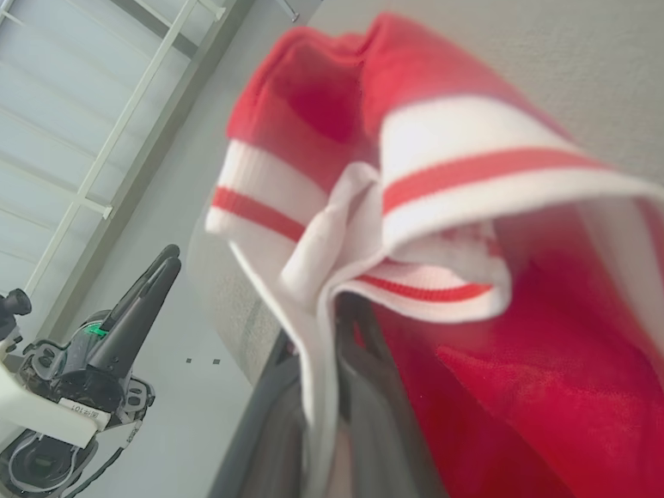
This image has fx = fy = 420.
3D dist point [138, 159] to point [243, 45] (centimetres) ... 57.8
3D dist point [496, 9] to point [22, 250] (centimetres) ... 176.3
3D dist point [39, 411] to point [119, 371] (centimetres) ... 4.6
viewer distance to point [39, 411] (centimetres) ... 24.1
viewer distance to point [138, 159] (centimetres) ... 156.3
